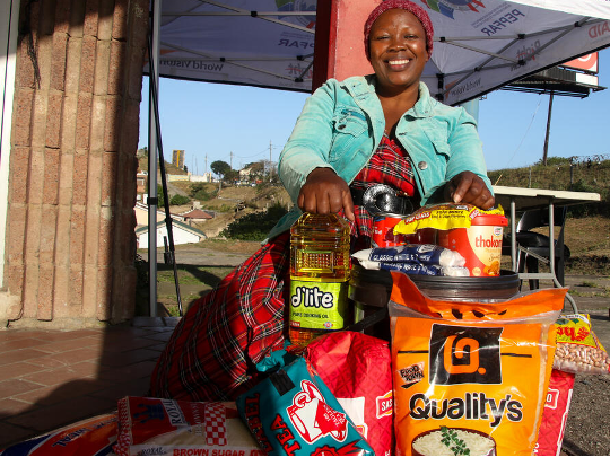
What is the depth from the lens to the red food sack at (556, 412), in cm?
147.9
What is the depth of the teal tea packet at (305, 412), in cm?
137.5
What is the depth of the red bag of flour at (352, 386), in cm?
144.0
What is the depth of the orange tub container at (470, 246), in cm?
162.4
